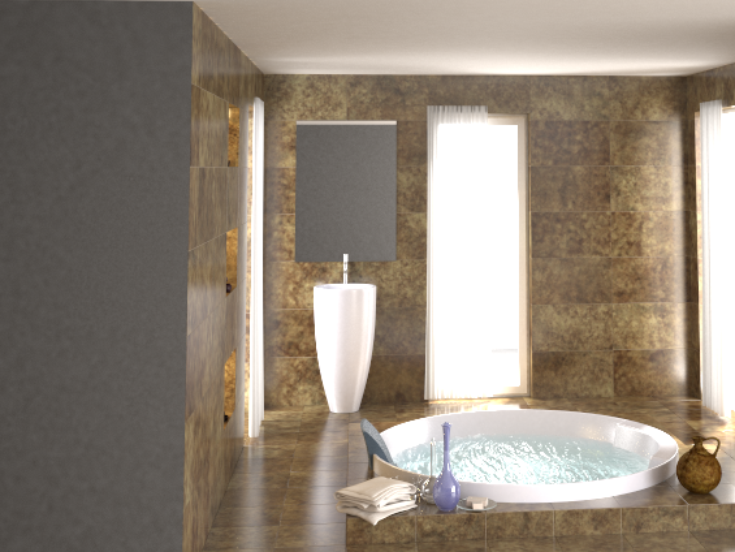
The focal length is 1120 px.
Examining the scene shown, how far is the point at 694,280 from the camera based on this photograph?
874 cm

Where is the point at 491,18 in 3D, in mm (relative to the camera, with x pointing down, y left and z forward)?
(-1236, -593, 5330)

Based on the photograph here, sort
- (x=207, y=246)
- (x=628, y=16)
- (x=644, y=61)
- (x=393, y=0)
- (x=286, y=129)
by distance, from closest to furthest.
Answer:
(x=393, y=0) < (x=628, y=16) < (x=207, y=246) < (x=644, y=61) < (x=286, y=129)

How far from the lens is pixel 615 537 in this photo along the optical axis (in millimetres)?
5660

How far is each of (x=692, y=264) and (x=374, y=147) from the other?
8.72 feet

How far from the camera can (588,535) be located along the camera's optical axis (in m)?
5.69

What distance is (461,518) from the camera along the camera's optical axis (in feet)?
18.7

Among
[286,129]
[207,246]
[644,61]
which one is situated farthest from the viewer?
[286,129]

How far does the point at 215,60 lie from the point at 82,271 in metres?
1.33

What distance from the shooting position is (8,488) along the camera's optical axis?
16.5ft

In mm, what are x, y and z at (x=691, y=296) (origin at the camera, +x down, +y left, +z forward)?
(168, -2543, 8827)

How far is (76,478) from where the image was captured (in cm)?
502

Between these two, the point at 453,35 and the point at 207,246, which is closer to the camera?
the point at 207,246

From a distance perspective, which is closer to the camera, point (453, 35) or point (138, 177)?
point (138, 177)

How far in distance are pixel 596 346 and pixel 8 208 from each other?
521 centimetres

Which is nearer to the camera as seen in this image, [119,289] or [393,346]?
[119,289]

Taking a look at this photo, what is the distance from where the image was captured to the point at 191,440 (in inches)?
206

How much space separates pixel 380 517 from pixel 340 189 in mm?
3573

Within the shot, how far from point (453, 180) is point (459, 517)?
355 centimetres

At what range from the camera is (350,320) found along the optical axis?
8385 mm

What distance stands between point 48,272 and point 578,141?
491 cm

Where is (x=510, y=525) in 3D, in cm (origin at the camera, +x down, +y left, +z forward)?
(118, -70, 570)

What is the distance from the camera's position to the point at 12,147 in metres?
4.89
